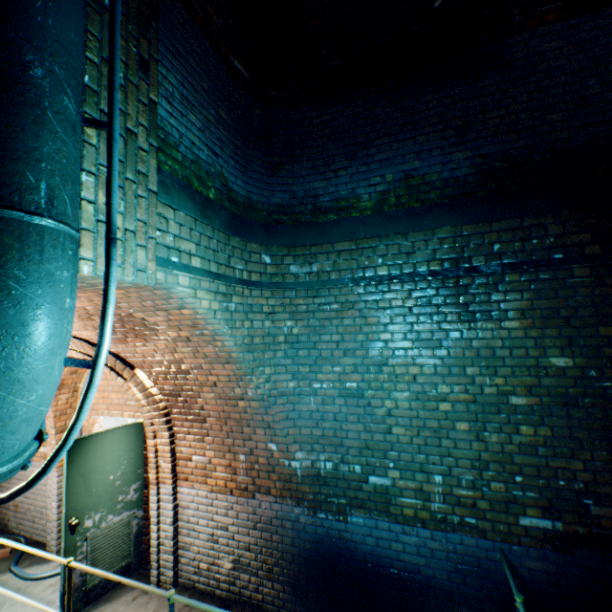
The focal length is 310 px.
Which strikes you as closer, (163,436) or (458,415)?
(458,415)

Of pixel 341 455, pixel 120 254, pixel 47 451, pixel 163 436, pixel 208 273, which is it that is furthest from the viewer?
pixel 47 451

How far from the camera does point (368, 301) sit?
355 cm

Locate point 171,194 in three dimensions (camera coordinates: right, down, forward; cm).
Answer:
(-111, -92, 254)

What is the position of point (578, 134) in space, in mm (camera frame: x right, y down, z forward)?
(2638, -1664, 2967)

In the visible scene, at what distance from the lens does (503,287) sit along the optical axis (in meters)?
3.10

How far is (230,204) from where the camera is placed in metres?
3.39

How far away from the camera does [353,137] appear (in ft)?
12.3

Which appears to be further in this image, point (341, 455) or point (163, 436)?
point (163, 436)

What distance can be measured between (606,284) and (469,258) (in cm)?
116

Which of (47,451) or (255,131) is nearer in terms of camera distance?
(255,131)

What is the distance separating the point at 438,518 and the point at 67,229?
3.92 meters

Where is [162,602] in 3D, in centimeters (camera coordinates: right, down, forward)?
(-183, 378, 390)

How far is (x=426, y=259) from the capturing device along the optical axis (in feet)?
11.0

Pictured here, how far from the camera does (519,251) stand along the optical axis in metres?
3.07

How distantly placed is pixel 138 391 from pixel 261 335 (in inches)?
78.0

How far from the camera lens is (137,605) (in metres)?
3.87

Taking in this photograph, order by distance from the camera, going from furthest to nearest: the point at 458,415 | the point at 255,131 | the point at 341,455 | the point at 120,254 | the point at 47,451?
the point at 47,451 → the point at 255,131 → the point at 341,455 → the point at 458,415 → the point at 120,254

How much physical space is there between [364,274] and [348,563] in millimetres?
3273

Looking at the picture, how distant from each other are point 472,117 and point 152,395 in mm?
5094

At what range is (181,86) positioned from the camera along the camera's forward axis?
274 cm

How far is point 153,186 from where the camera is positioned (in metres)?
2.23

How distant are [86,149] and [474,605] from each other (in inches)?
197
